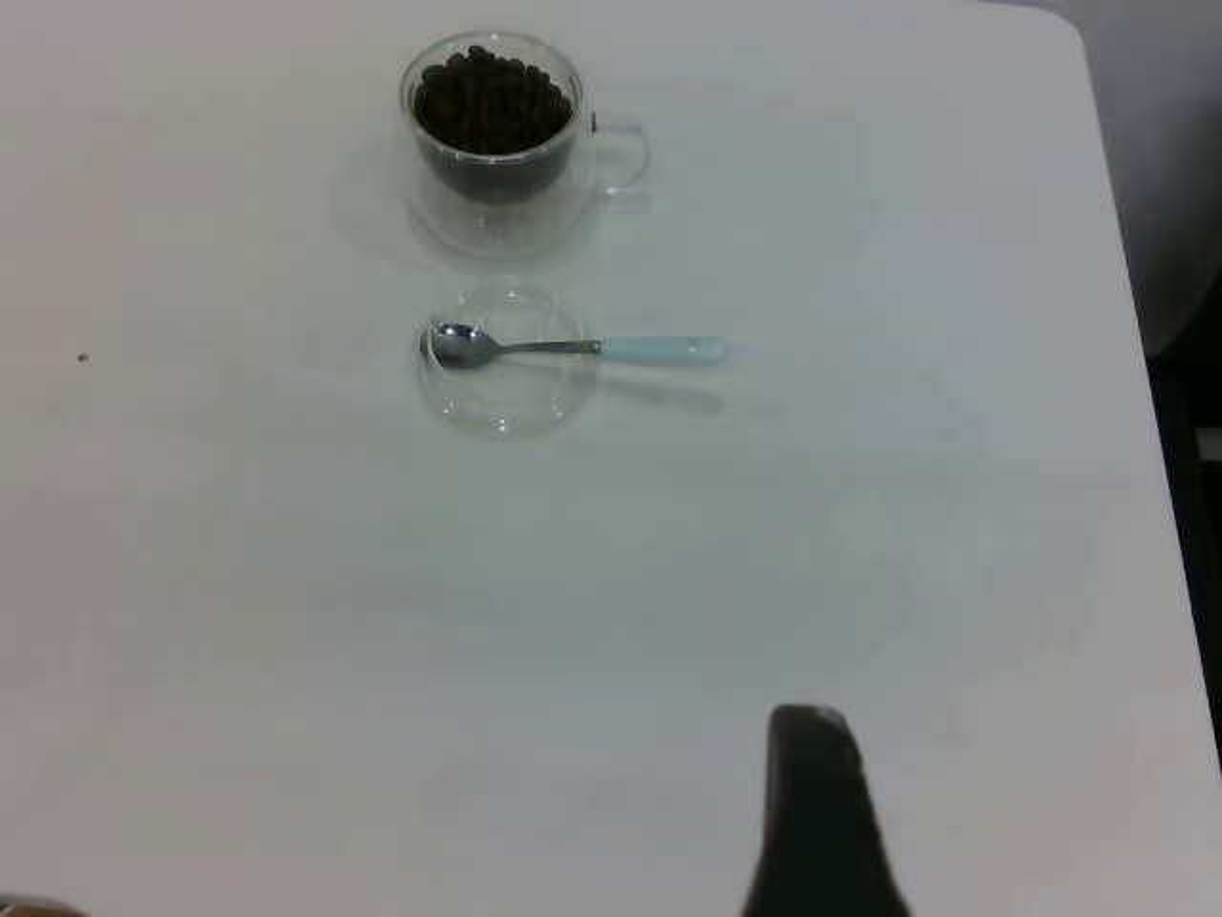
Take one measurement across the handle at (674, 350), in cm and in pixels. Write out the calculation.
Real span ≈ 6.1 cm
Endpoints: (600, 350), (726, 350)
Apparent span = 726 - 600 = 126 px
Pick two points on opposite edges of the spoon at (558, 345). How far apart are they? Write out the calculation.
Real span ≈ 14.1 cm
Endpoints: (432, 345), (726, 345)
Apparent span = 726 - 432 = 294 px
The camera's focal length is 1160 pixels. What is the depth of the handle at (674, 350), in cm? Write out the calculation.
Distance from the camera = focal length × real span / apparent span = 1160 × 6.1 / 126 = 56.2 cm
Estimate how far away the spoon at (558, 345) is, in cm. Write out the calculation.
Distance from the camera = focal length × real span / apparent span = 1160 × 14.1 / 294 = 55.6 cm
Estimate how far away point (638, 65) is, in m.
0.661
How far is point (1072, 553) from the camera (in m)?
0.521
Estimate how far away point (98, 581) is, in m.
0.492
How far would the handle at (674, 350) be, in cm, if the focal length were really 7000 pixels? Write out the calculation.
Distance from the camera = focal length × real span / apparent span = 7000 × 6.1 / 126 = 338.9 cm
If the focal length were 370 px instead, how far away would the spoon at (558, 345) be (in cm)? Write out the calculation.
Distance from the camera = focal length × real span / apparent span = 370 × 14.1 / 294 = 17.7 cm
